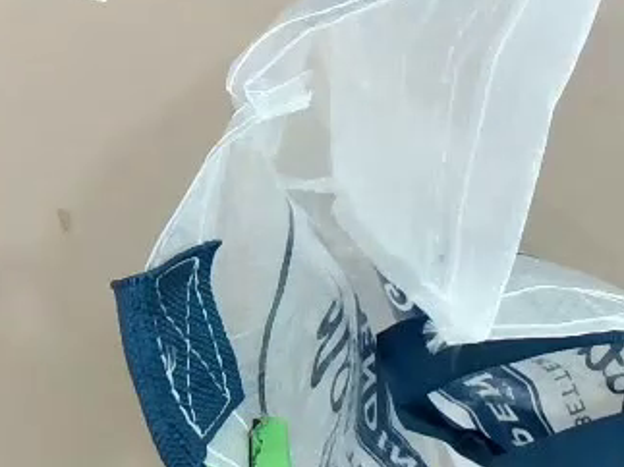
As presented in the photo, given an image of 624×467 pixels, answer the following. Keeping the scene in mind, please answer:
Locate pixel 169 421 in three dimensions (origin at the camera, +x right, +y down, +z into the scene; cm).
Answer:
(-3.0, 3.9, 13.9)

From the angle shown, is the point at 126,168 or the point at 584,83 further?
the point at 584,83

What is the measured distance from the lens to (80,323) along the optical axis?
1.191ft

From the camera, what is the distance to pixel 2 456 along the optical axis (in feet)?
1.135

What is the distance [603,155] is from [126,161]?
30.6 cm

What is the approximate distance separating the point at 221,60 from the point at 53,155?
11.0cm

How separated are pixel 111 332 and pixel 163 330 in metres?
0.236

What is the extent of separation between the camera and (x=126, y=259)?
1.220ft

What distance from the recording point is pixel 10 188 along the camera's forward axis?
36.2 centimetres

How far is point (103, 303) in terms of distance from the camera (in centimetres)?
36.7

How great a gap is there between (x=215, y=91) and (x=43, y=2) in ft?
0.381

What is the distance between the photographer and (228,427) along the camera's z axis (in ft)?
0.465

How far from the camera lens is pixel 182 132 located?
1.265 feet

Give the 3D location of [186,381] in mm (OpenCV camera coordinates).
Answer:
(-26, 31, 143)

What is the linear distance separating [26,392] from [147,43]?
0.208 meters

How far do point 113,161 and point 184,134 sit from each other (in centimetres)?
4.3

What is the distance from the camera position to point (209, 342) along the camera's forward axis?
0.147 m

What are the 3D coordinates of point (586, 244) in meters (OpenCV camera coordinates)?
(0.179, 0.005, 0.434)

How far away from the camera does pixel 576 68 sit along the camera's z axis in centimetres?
44.4
